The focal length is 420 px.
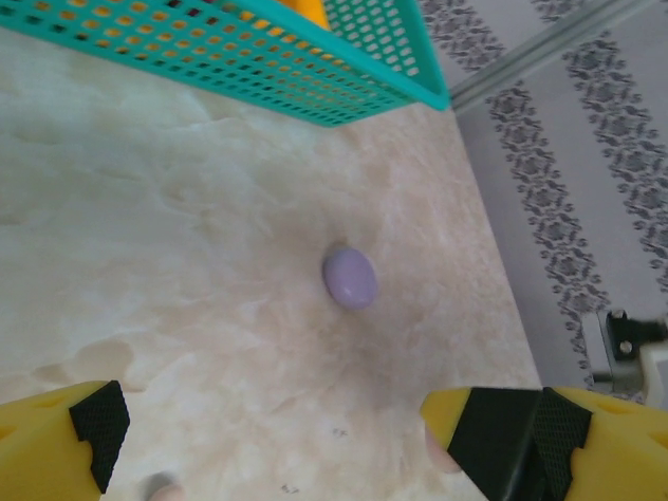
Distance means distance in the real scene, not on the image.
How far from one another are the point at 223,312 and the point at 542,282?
59.8 centimetres

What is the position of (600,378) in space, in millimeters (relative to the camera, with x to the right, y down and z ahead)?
(140, 67, 218)

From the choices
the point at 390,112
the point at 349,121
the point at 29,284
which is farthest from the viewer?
the point at 390,112

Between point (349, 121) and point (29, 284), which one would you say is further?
point (349, 121)

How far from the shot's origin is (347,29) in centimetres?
40.3

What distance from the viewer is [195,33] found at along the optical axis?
22.3cm

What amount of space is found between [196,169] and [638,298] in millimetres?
636

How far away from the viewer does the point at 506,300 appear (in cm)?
60.4

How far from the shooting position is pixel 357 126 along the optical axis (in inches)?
17.53

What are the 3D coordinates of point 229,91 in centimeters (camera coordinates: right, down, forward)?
(-7.4, -11.3, 29.5)

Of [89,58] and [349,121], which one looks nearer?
[89,58]

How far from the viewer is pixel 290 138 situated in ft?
1.149

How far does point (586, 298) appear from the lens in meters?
0.642

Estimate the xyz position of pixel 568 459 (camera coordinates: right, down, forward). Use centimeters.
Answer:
(4.5, 4.1, 8.0)

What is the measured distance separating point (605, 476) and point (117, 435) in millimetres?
96

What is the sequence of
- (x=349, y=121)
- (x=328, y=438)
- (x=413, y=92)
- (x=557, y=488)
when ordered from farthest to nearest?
(x=349, y=121) > (x=413, y=92) > (x=328, y=438) > (x=557, y=488)

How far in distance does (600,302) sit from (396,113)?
421mm

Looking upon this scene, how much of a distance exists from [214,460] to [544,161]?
2.251 feet

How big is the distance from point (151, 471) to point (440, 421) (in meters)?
0.148

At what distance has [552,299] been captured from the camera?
672mm

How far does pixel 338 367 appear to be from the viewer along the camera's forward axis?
0.992 feet

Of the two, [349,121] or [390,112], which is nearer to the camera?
[349,121]

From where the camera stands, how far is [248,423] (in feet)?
0.765
